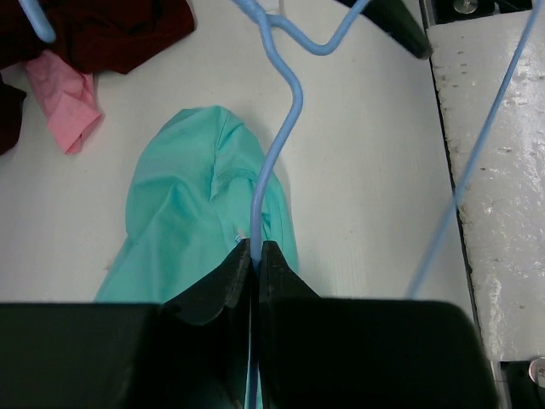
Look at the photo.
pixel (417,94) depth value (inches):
16.3
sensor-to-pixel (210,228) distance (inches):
16.3
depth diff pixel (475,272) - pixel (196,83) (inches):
-3.9
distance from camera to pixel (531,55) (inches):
15.7
